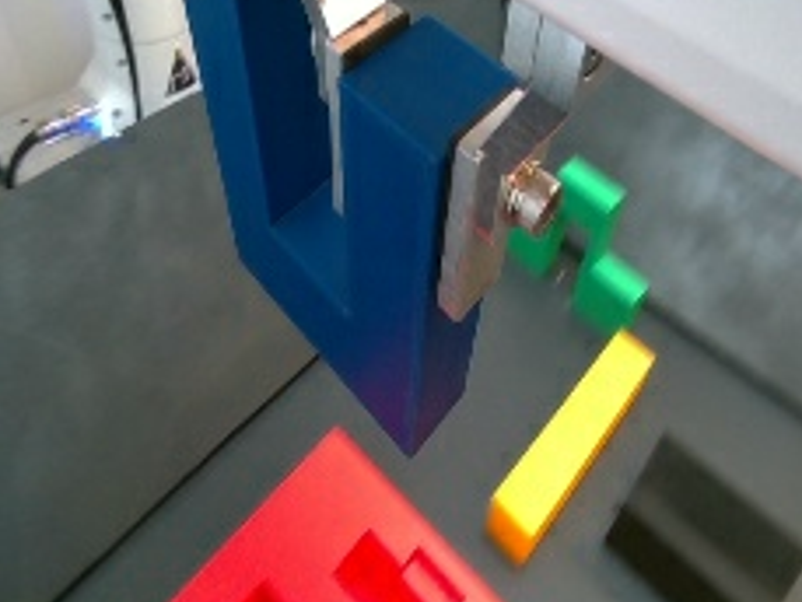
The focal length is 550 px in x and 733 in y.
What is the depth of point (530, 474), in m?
0.434
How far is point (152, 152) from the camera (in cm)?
44.1
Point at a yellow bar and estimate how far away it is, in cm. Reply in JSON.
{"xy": [544, 481], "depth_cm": 43.1}
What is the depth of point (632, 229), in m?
0.604
